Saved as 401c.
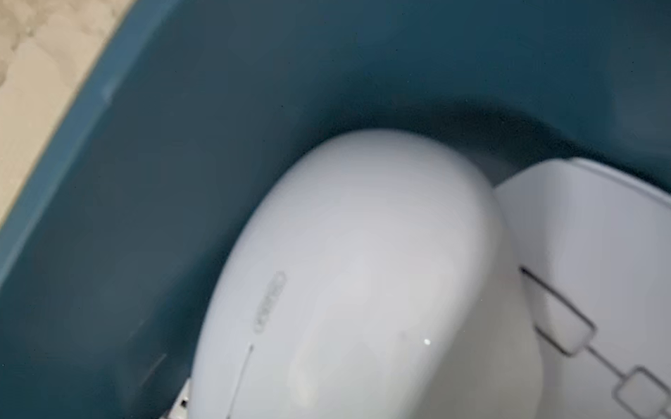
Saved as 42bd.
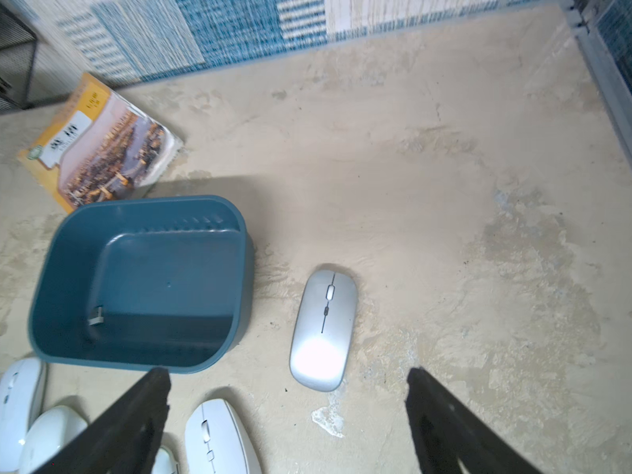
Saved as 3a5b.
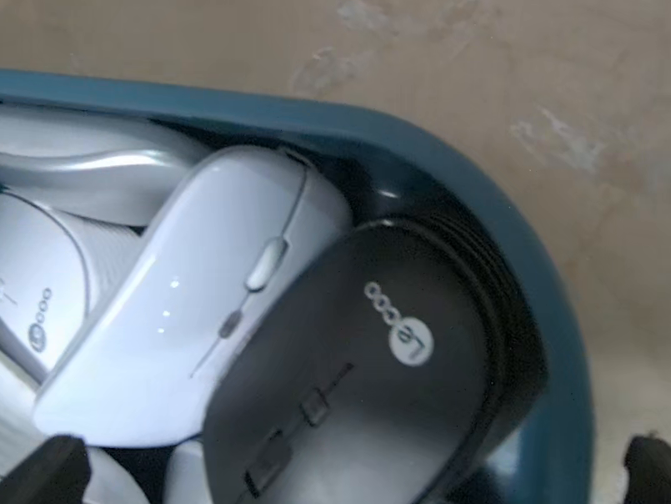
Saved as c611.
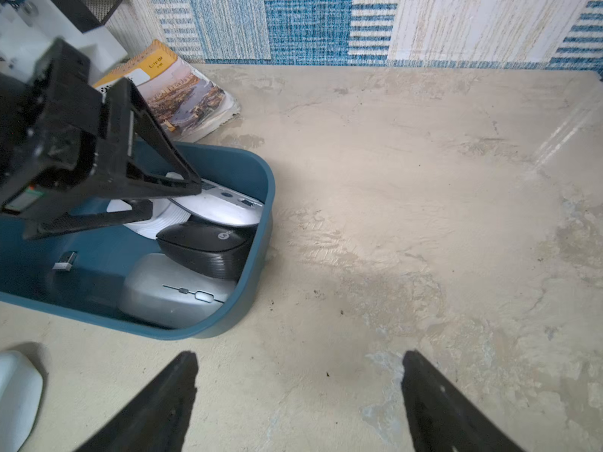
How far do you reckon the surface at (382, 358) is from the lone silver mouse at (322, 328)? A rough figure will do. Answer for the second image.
Approximately 7 centimeters.

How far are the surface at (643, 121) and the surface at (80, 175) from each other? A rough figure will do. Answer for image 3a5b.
Approximately 15 centimeters.

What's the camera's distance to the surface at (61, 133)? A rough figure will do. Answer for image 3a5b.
Approximately 16 centimeters.

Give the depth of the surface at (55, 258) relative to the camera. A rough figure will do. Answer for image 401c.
Approximately 8 centimeters.

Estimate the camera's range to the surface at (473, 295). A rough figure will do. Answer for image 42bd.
Approximately 29 centimeters.

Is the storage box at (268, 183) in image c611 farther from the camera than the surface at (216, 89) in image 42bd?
Nope.

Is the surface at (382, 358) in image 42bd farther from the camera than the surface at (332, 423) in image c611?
Yep.

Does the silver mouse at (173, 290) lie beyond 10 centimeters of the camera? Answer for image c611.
Yep.

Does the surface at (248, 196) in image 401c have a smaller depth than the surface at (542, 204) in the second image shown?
Yep.

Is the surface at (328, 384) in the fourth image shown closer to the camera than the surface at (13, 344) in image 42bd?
Yep.

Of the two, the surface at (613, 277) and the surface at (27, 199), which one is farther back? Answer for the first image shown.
The surface at (613, 277).

